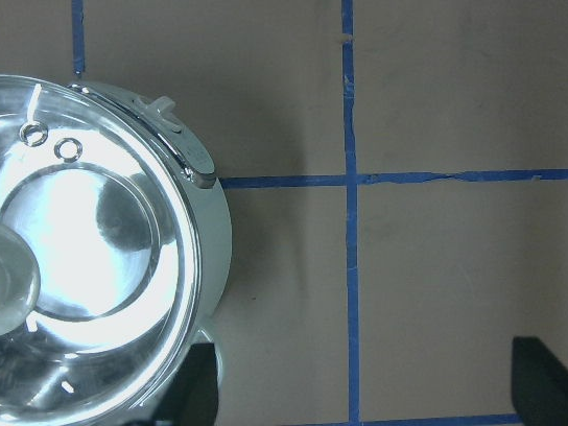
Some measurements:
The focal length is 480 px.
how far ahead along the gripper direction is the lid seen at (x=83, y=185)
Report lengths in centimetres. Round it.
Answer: I'd say 24 centimetres.
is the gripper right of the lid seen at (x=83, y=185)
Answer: yes
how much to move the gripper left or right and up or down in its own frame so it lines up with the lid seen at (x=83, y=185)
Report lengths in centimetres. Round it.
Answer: Go 21 centimetres to the left and 3 centimetres up.
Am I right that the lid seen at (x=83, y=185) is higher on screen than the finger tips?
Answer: Yes.
